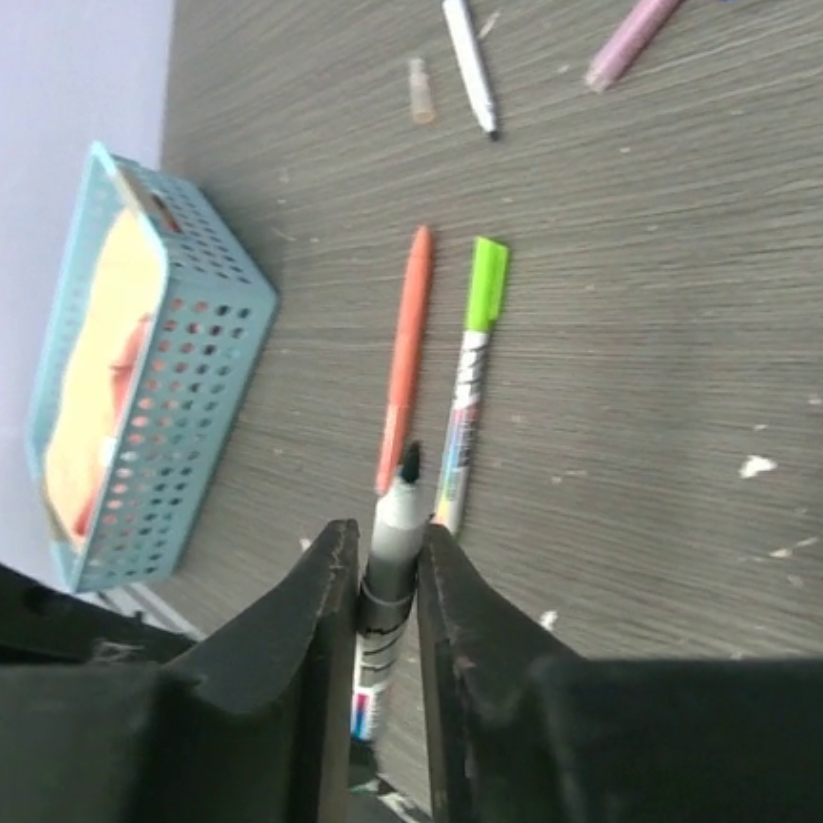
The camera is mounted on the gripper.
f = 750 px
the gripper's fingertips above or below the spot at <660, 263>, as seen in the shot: Below
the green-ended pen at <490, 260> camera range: 32.9 cm
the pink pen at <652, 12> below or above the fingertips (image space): Above
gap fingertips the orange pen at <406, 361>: 23.2 cm
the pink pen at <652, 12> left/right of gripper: Right
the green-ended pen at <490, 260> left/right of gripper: Right
